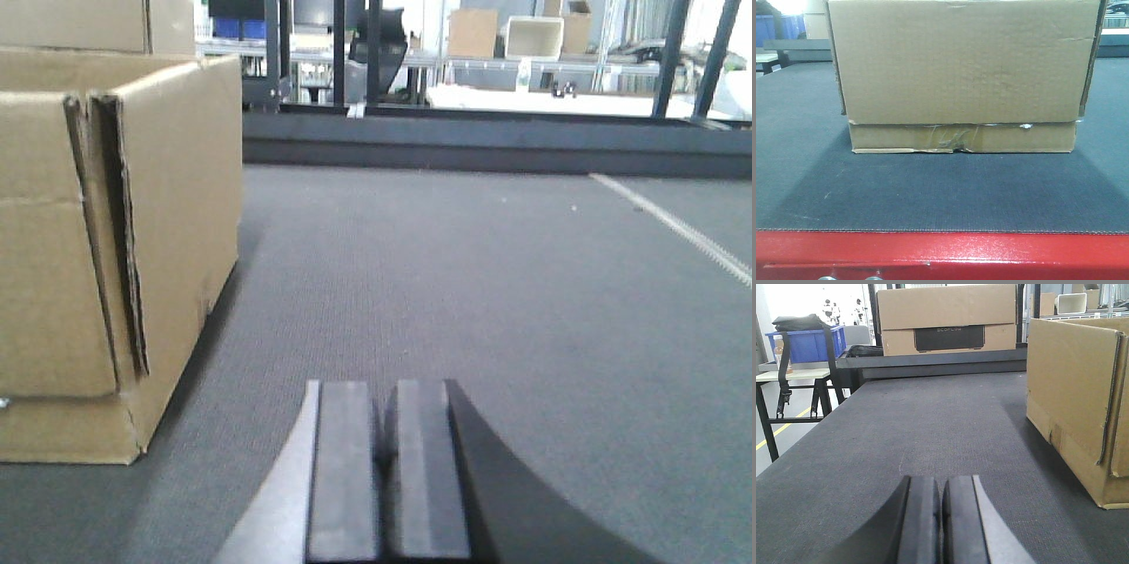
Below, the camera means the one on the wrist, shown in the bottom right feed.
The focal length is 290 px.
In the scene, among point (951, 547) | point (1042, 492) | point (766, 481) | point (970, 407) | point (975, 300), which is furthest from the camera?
point (975, 300)

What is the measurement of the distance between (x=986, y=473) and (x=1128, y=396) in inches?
8.35

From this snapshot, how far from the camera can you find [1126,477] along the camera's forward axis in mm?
323

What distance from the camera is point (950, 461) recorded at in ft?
1.541

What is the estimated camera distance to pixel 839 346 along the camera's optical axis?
5.270 ft

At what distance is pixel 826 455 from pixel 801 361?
1071 millimetres

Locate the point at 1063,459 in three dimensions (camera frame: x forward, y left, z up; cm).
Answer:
(44.9, -19.8, -7.5)

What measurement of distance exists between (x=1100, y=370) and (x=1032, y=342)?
24.8 centimetres

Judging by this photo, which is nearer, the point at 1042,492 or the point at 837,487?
the point at 1042,492

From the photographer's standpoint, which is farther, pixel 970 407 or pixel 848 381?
pixel 848 381

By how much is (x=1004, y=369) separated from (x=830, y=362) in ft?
2.766

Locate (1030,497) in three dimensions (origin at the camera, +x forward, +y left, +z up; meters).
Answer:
(0.374, -0.123, -0.111)

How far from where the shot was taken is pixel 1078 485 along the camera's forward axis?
389 millimetres

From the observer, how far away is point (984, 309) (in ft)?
3.141

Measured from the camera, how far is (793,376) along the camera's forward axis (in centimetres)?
132.7

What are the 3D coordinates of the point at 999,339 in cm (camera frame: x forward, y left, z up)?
(99.1, -21.8, 24.8)

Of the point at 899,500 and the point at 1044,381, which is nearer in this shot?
the point at 899,500

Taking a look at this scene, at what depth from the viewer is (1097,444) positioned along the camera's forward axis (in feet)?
1.078

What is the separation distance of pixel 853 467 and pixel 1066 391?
344 mm

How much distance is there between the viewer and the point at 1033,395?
1.835 feet

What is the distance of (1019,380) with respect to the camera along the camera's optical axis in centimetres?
89.6

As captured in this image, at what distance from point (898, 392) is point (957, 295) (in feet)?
1.242

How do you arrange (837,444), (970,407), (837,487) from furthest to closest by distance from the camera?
1. (970,407)
2. (837,444)
3. (837,487)
